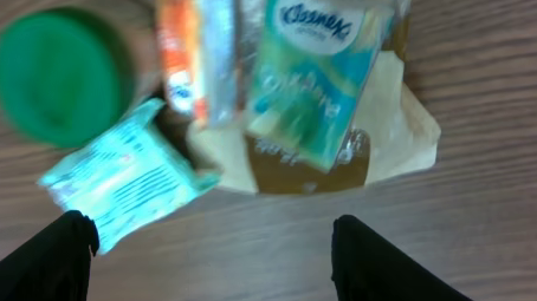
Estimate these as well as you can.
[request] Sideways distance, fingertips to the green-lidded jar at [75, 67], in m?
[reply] 0.065 metres left
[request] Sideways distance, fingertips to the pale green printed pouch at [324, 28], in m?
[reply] 0.042 metres right
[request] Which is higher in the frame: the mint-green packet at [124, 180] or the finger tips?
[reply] the mint-green packet at [124, 180]
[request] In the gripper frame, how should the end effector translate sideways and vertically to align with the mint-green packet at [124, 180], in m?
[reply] 0.066 metres left; 0.091 metres down
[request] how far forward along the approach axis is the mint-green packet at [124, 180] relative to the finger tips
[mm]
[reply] 141 millimetres
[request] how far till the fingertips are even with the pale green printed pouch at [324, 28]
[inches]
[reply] 3.2 inches
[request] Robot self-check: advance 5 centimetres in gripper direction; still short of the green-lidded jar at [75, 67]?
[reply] yes
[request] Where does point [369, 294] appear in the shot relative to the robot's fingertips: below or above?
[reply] below
